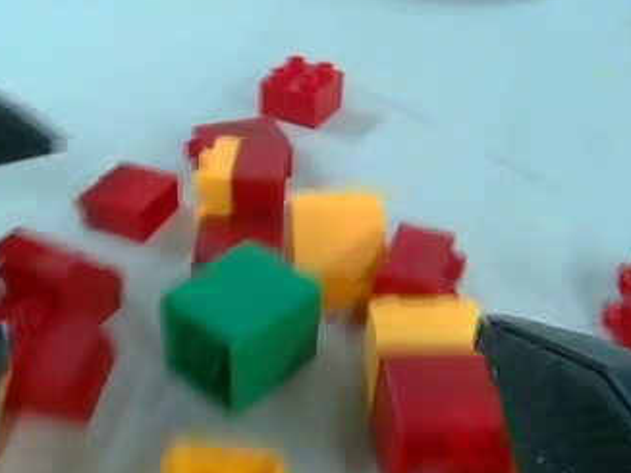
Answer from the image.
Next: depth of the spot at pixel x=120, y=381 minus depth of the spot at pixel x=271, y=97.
-15.8 cm.
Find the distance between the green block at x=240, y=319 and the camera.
22.1 cm.
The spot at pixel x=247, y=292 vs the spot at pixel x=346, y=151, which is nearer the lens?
The spot at pixel x=247, y=292.
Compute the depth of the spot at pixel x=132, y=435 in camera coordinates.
22.3 cm.
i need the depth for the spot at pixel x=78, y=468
21.1 cm.
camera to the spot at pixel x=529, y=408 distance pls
9.4 cm.
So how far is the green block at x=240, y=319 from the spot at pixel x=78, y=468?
6.4 cm.
